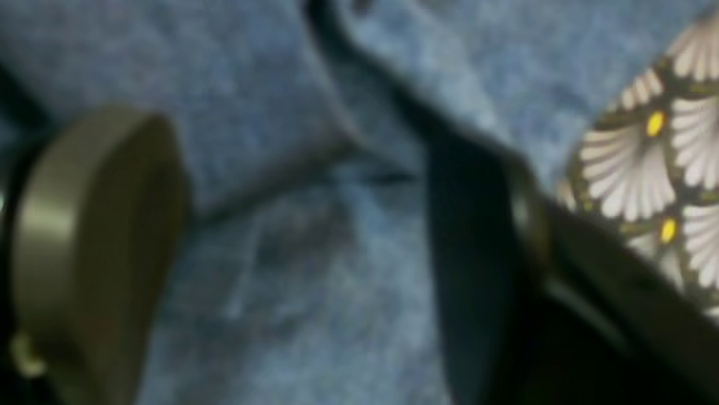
<question>Along the viewing direction, how far away is the spot at pixel (115, 36)?</question>
<answer>11.7 cm.</answer>
<question>Along the viewing direction, how far away is the spot at pixel (704, 252)?</question>
<answer>20.1 cm.</answer>
<question>Along the viewing direction, how far away is the spot at pixel (278, 171)?</question>
<answer>12.5 cm.</answer>
<question>Along the viewing direction, how far away is the spot at pixel (95, 7)?</question>
<answer>11.5 cm.</answer>
<question>Along the viewing direction, how far away is the spot at pixel (380, 0)?</question>
<answer>12.5 cm.</answer>
